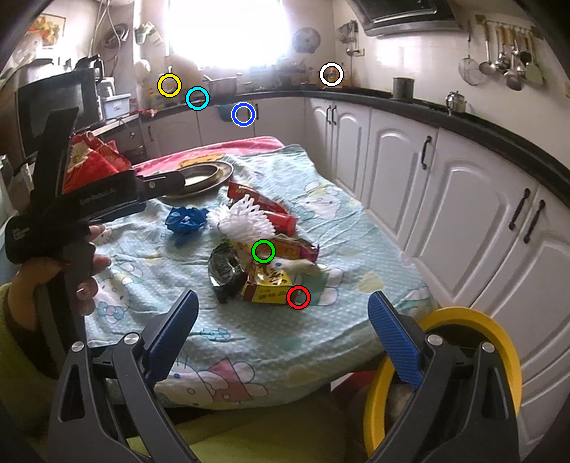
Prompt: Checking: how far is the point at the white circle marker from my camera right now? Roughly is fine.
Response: 1.6m

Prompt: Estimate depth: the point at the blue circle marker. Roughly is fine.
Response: 1.4m

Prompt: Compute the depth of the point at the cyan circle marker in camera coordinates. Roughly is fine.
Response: 1.6m

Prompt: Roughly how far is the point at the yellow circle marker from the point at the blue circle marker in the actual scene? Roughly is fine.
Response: 0.8m

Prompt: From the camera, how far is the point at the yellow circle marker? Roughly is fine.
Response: 1.4m

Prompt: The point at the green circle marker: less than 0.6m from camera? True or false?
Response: True

